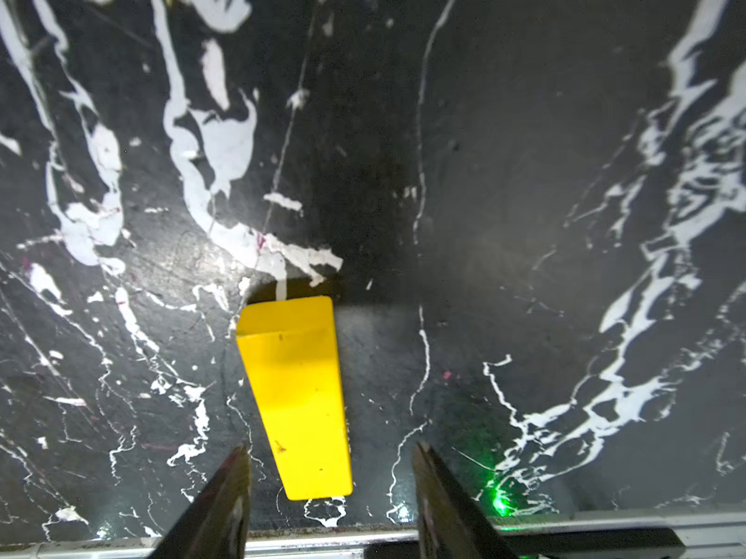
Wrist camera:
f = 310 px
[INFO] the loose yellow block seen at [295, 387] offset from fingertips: left by 14 mm, up by 13 mm, forward by 16 mm
